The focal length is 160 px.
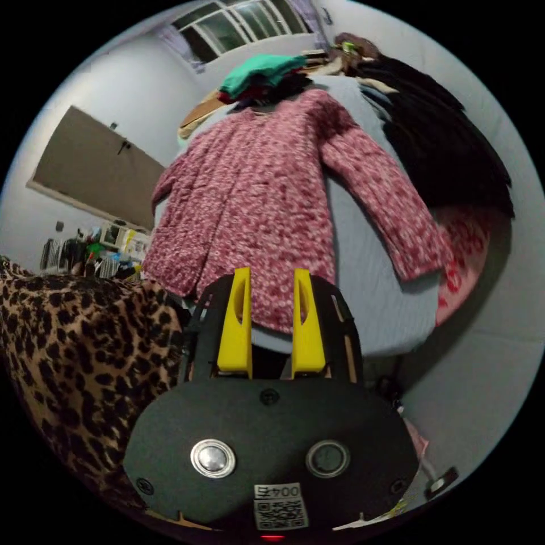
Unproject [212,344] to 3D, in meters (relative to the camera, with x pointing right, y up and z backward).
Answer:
(-0.029, -0.032, -0.067)

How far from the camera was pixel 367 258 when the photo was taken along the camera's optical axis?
25.5cm

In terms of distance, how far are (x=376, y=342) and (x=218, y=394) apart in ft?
0.927

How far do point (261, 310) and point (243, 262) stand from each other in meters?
0.097

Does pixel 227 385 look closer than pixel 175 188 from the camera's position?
Yes

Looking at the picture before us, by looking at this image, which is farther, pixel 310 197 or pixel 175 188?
pixel 175 188

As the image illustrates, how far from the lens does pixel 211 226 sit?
340 mm

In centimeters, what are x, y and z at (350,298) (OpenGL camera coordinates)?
(13.4, -4.0, -25.6)

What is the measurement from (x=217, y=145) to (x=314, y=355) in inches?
24.08

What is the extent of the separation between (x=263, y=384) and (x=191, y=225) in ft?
1.384

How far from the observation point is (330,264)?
24.2 cm

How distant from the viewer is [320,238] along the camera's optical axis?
0.252 meters

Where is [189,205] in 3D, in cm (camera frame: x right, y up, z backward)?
(-23.8, 20.0, -38.3)

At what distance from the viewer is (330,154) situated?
264 mm

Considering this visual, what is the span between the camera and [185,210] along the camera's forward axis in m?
0.387

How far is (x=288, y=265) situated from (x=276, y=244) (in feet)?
0.159

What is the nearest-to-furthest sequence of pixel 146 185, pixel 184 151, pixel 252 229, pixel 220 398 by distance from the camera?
pixel 220 398 < pixel 252 229 < pixel 184 151 < pixel 146 185

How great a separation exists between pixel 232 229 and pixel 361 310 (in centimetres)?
30.0

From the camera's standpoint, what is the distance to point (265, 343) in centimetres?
29.2

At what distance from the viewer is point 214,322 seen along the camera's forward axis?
0.076 metres

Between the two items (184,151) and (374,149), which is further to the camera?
(184,151)

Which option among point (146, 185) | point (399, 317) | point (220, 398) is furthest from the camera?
point (146, 185)

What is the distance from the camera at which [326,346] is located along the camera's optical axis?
2.63 inches
